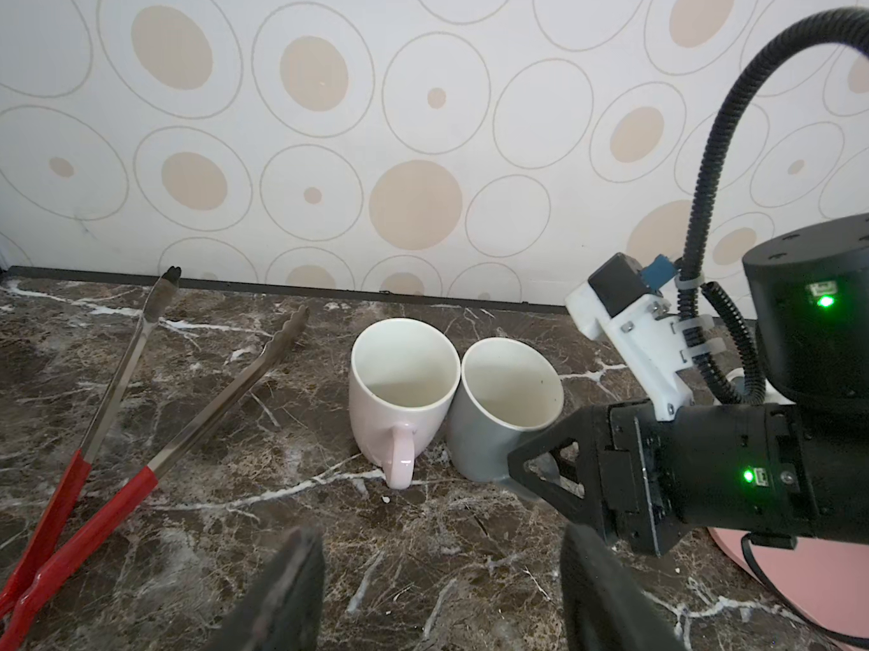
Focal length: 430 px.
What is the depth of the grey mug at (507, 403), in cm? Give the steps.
Real size: about 11.0 cm
Endpoints: (488, 482), (522, 343)
Apparent size = sqrt((522 - 488)^2 + (482 - 343)^2) = 143 px
Distance from the camera = focal length * real size / apparent size = 430 * 11.0 / 143 = 33.1 cm
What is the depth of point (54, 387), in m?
0.35
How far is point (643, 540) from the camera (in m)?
0.20
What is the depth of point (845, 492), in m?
0.17
